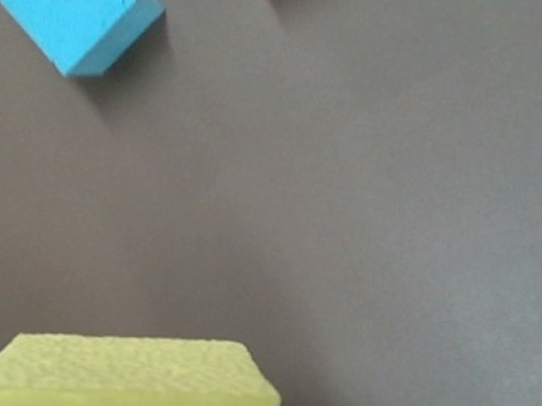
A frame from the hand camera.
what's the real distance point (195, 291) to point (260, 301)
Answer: Around 0.045 m
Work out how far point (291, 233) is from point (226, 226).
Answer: Around 0.043 m
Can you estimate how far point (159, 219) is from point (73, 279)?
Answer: Around 0.079 m
